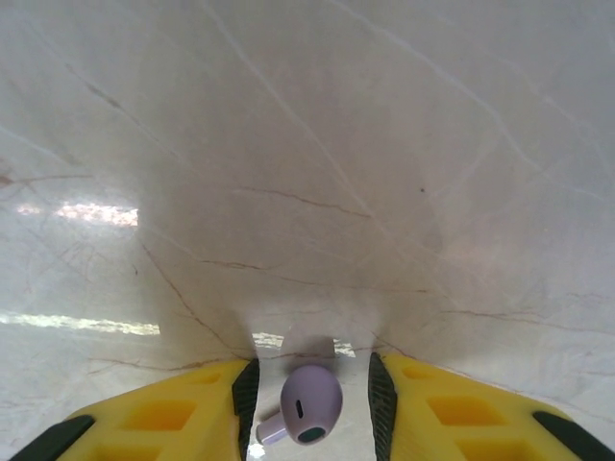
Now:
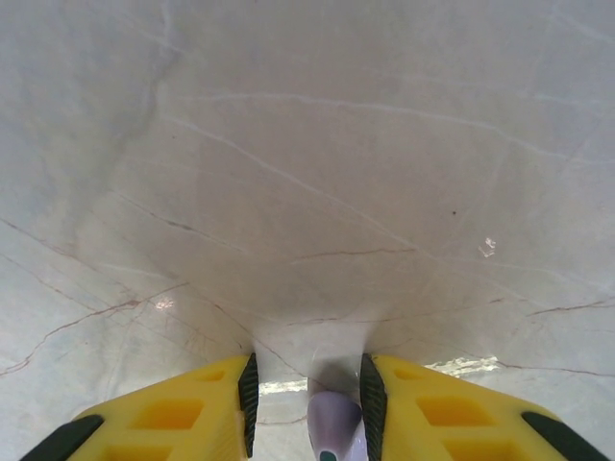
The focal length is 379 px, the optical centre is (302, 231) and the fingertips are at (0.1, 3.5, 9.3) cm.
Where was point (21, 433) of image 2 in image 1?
out of view
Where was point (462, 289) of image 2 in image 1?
[397, 271]
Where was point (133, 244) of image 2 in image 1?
[23, 98]
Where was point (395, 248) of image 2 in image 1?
[351, 209]
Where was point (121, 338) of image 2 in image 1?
out of view
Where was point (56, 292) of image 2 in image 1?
out of view
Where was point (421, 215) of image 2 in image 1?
[391, 182]
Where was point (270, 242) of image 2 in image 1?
[217, 157]
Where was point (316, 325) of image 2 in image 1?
[235, 269]
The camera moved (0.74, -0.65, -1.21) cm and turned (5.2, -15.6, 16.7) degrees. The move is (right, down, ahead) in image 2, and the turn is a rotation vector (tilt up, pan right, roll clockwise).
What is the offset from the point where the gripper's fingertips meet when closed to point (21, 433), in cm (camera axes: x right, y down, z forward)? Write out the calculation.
Same point in image 1: out of view, so can't triangulate
Estimated depth ≈ 10.6 cm
Right of the camera = (x − centre x) × depth ÷ focal length = (21 − 302) × 10.6 ÷ 379 = -7.9 cm
Down from the camera = (y − centre y) × depth ÷ focal length = (433 − 231) × 10.6 ÷ 379 = 5.6 cm
Offset = (right, down, depth) − fingertips = (-7.9, 5.6, 10.6) − (0.1, 3.5, 9.3) = (-8.0, 2.1, 1.3) cm
Is that point where the fingertips would close? no
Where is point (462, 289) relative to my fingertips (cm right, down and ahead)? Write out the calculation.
Same point in image 1: (397, 271)
Lens distortion: small
Without the rotation = (397, 271) rotated by (-5.2, 15.6, -16.7) degrees = (533, 264)
Shift in x = 533 − 462 = 71 px
Pixels from centre = 533 − 302 = 231 px
Depth = (focal length × move right − pixels from centre × move ahead) ÷ shift = (379 × 0.74 − 231 × (-1.21)) ÷ 71 = (280.46 − (-279.51)) ÷ 71 = 559.97 ÷ 71 = 7.9 cm
Right of the camera = (x − centre x) × depth ÷ focal length = (462 − 302) × 7.9 ÷ 379 = 3.3 cm
Down from the camera = (y − centre y) × depth ÷ focal length = (289 − 231) × 7.9 ÷ 379 = 1.2 cm
Offset = (right, down, depth) − fingertips = (3.3, 1.2, 7.9) − (0.1, 3.5, 9.3) = (3.2, -2.3, -1.4) cm
Is that point where the fingertips would close? no
